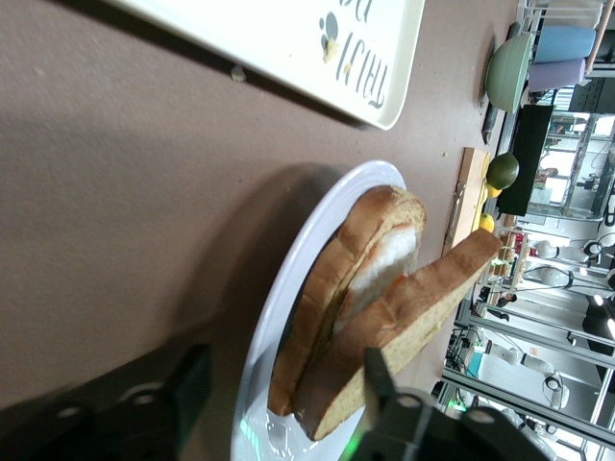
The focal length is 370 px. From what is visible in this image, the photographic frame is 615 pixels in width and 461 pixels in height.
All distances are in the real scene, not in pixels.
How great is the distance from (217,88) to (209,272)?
0.075 meters

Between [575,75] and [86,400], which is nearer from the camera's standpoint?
[86,400]

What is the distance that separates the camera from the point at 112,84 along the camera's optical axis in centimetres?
10.7

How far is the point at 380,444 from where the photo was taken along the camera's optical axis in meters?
0.087

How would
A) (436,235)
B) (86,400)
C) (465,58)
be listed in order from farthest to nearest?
1. (436,235)
2. (465,58)
3. (86,400)

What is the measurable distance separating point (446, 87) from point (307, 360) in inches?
15.13

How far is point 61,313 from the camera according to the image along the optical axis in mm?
109

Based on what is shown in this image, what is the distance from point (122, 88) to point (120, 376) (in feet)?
0.319

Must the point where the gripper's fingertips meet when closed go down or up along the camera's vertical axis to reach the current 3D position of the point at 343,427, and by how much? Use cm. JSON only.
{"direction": "down", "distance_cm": 8.0}

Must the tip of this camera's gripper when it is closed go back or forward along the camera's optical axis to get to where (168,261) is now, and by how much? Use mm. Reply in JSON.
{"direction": "back", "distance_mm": 25}

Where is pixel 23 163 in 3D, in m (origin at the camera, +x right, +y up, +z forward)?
(-0.072, 0.018, 0.092)

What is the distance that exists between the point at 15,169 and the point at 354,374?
0.142 meters

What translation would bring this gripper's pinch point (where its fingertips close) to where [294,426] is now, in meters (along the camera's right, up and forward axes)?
(0.001, -0.053, 0.058)

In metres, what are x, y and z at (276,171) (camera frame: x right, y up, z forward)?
(-0.017, 0.032, 0.185)

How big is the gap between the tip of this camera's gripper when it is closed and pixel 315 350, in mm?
40

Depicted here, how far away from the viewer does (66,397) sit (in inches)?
4.57

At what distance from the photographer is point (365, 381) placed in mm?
149

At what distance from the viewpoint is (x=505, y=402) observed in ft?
3.890

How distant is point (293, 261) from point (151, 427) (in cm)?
7.5

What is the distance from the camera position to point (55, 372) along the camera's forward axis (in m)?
0.111

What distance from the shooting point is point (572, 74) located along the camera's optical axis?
85.9cm

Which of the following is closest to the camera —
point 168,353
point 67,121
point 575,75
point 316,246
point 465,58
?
point 67,121

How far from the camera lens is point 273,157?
0.181m

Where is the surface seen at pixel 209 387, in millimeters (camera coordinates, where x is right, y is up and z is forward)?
(-43, -66, 159)

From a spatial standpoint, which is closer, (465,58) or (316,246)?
(316,246)

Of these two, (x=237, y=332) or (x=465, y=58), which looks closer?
(x=237, y=332)

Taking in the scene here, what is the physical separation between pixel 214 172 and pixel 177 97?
0.107ft
